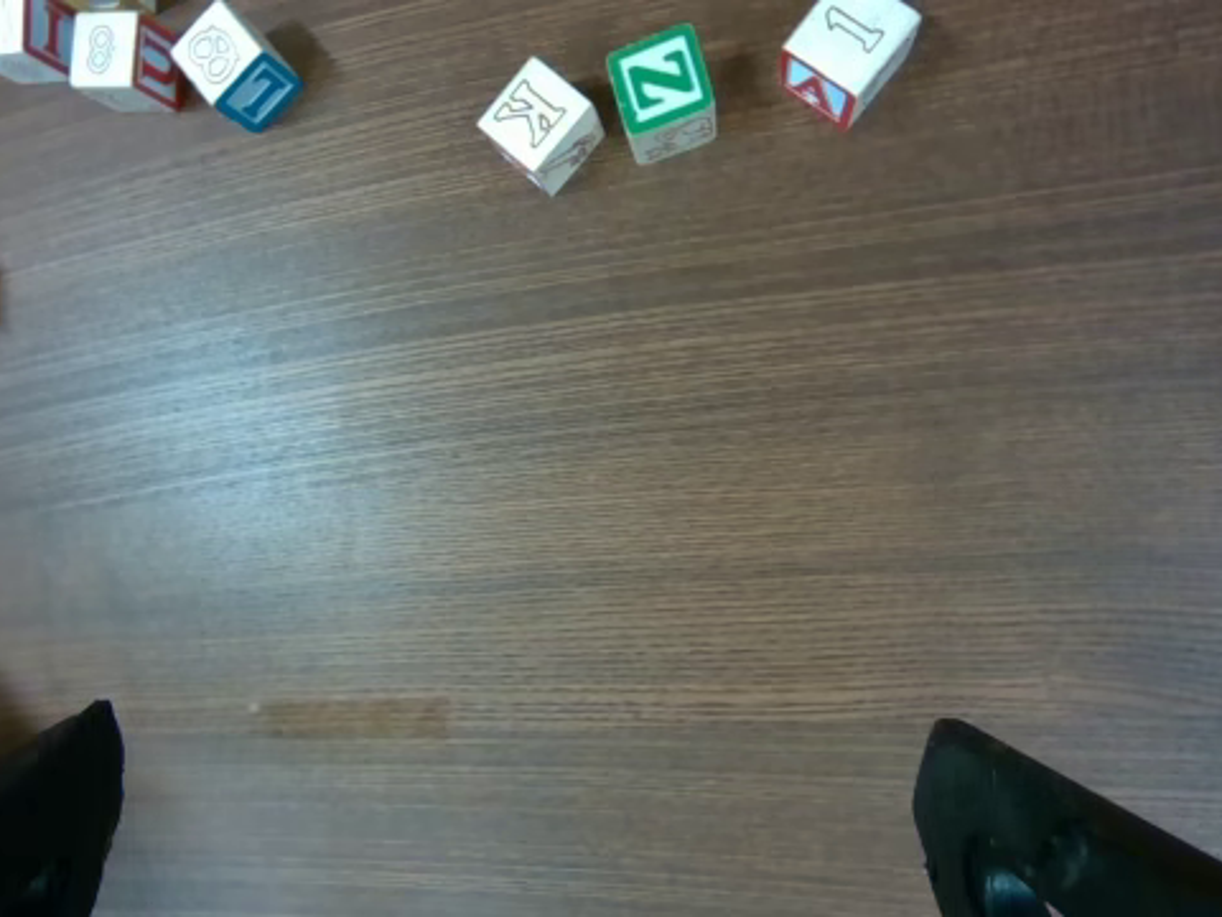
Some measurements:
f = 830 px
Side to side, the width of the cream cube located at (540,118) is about 1.5 inches.
